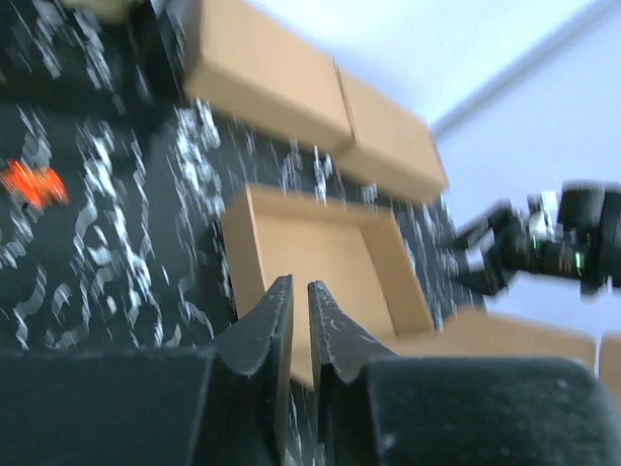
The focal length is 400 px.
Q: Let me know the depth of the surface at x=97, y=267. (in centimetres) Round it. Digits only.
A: 35
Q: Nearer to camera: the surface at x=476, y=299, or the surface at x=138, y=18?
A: surface at x=138, y=18
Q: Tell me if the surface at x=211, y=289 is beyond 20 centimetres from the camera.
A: Yes
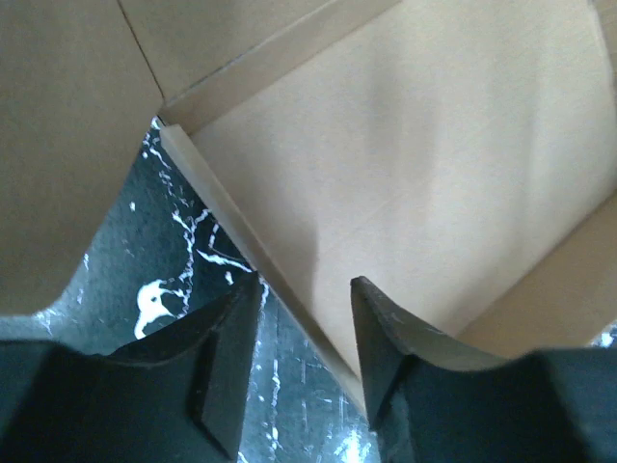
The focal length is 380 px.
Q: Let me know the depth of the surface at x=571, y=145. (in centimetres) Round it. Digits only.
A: 24
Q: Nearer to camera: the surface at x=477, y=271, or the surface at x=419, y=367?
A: surface at x=419, y=367
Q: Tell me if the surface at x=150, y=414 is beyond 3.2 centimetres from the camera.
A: Yes
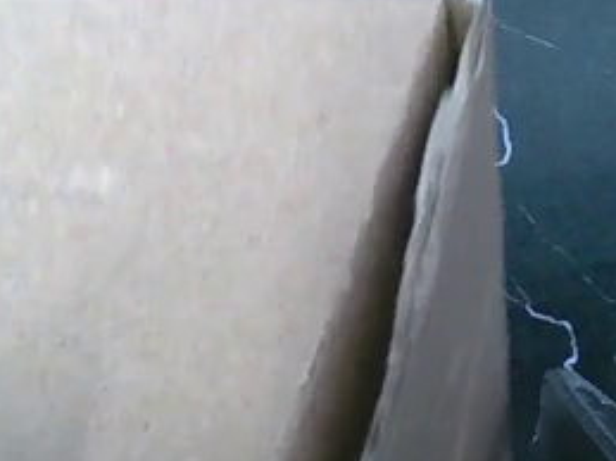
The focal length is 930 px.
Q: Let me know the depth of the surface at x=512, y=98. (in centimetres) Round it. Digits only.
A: 26
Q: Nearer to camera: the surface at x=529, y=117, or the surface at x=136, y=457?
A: surface at x=136, y=457
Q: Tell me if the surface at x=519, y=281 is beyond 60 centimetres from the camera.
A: No
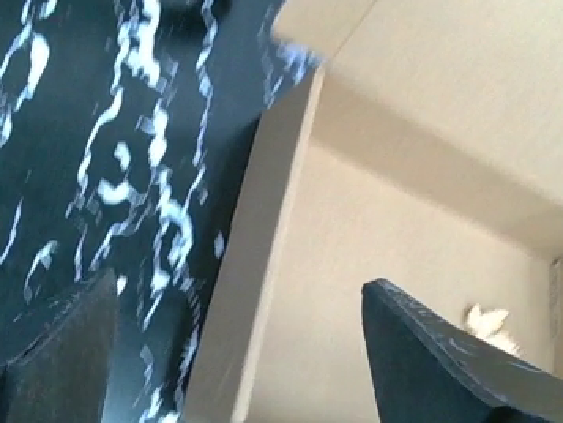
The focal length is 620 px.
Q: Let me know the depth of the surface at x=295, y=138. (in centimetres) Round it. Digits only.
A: 30
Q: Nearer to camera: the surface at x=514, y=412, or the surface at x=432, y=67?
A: surface at x=514, y=412
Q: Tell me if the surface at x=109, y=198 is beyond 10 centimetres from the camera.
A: Yes
